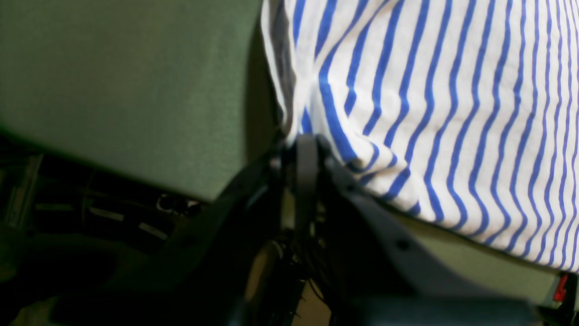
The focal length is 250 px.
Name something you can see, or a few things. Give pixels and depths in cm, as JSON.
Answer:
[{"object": "t-shirt", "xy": [343, 150], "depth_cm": 12.5}]

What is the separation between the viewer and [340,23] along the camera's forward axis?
0.138 meters

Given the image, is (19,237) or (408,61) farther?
(19,237)

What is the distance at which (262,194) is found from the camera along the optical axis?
0.084 metres

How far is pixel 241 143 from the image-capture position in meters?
0.134

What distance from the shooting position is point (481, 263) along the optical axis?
179mm

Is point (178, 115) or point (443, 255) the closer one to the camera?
point (178, 115)

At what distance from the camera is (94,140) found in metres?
0.117

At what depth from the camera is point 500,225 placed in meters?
0.171

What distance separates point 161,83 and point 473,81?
0.195 m

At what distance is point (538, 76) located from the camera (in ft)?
0.597

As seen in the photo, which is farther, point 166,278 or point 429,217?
point 429,217

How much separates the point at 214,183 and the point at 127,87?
0.063 metres

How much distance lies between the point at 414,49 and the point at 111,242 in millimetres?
883

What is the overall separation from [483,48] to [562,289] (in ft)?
0.702

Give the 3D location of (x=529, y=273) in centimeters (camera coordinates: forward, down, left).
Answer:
(19.3, 8.6, -18.8)

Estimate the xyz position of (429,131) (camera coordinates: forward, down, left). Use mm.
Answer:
(158, -22, -87)

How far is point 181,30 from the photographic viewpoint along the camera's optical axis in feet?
0.411
